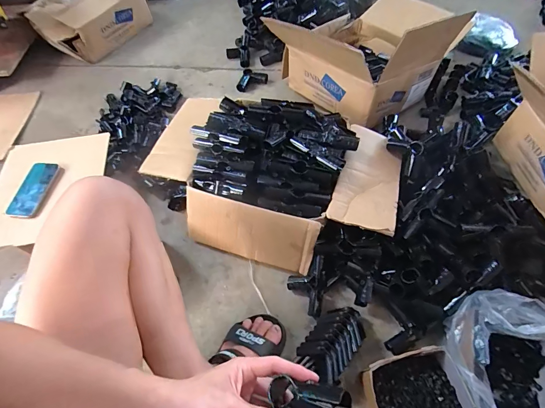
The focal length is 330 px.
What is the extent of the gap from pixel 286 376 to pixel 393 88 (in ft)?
2.35

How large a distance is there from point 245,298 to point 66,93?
1048mm

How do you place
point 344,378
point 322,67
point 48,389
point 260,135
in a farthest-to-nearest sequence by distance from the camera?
point 322,67, point 260,135, point 344,378, point 48,389

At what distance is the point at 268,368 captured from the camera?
14.02 inches

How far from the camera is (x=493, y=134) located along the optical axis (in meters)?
0.88

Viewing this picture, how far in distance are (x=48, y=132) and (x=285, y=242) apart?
85.9cm

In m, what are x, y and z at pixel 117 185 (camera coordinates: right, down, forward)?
(-0.229, -0.027, 0.483)

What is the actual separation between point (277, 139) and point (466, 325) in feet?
1.65

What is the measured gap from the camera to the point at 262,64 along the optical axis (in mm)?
1127

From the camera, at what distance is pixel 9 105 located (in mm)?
1125

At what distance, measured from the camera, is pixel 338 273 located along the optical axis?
0.70m

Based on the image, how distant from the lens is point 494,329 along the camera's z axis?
539 mm

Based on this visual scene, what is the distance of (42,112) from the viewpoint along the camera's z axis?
1073 mm

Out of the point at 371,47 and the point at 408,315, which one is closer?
the point at 408,315

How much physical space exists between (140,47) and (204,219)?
2.699ft

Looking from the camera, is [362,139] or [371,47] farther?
[371,47]

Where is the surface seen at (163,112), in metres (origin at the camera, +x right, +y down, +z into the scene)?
(-0.338, -0.284, 1.008)

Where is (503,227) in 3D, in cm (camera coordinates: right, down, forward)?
(43.0, 4.4, 60.8)

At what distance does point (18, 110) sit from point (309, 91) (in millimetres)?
981

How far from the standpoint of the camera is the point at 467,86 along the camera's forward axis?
1.00 meters

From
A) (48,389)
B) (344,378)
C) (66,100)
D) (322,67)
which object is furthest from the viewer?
(66,100)

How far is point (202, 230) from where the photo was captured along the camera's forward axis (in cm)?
74.2
